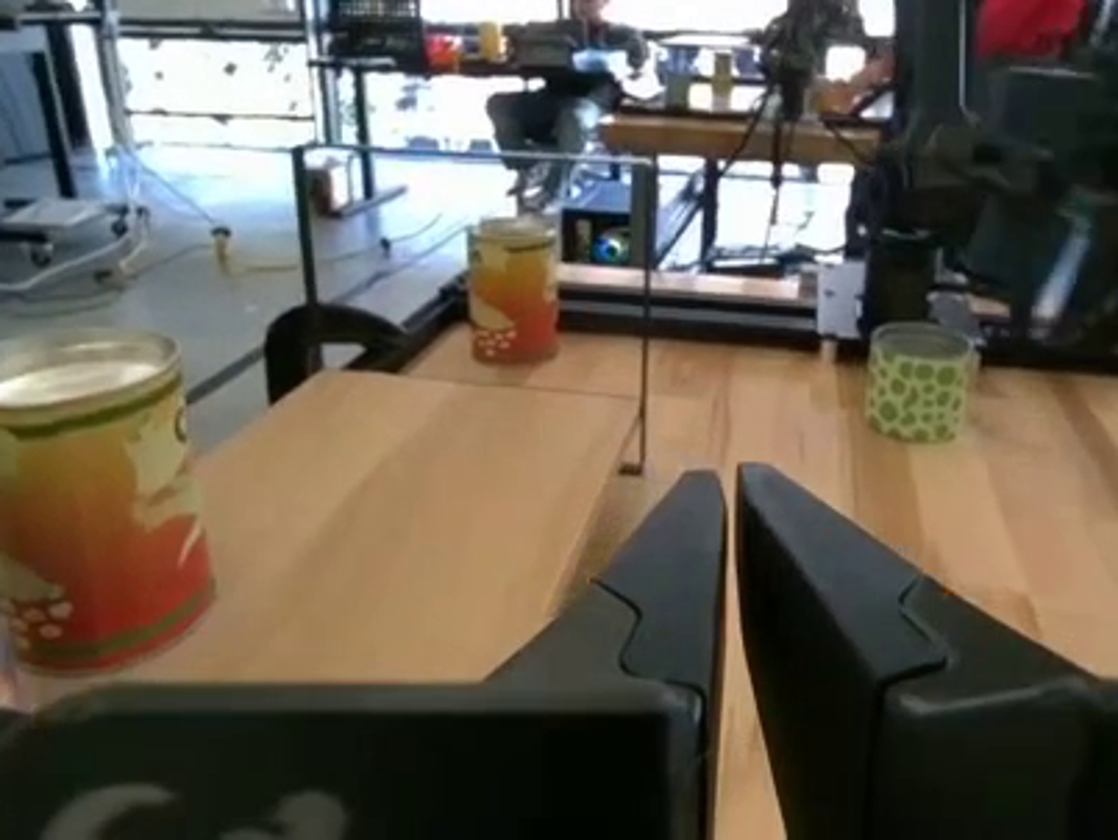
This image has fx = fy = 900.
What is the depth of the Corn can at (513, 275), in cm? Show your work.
True size ≈ 10.6 cm
Edge pixels: (513, 218), (513, 362)
Size in the image = 362 - 218 = 144 px
Depth = focal length * true size / size in the image = 900 * 10.6 / 144 = 66.2 cm
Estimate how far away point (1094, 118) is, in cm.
41.6
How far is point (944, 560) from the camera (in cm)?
44.7
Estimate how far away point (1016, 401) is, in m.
0.626
